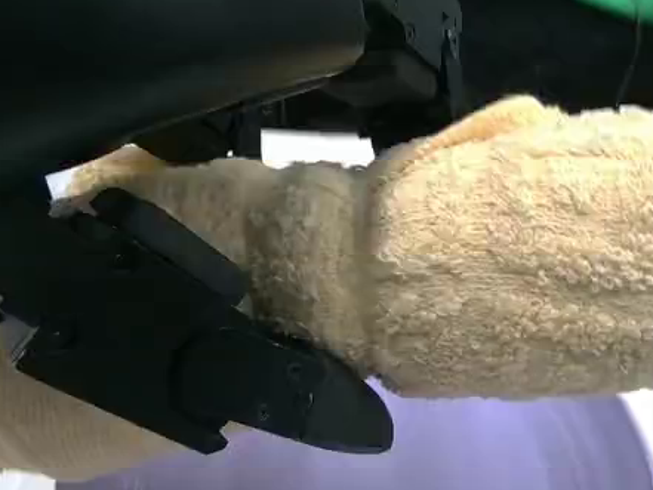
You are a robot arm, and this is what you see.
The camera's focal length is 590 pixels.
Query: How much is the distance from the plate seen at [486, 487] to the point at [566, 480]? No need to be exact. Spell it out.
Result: twenty-nine millimetres
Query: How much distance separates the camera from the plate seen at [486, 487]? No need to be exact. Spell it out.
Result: two hundred ten millimetres
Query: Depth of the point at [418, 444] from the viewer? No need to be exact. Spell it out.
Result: two hundred twenty-five millimetres
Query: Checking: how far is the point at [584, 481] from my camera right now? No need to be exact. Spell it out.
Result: two hundred four millimetres
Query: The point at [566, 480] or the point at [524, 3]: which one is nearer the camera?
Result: the point at [566, 480]
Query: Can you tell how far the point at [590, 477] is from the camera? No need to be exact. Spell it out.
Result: two hundred four millimetres
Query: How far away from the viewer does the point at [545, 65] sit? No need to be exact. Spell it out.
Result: six hundred eighty-nine millimetres
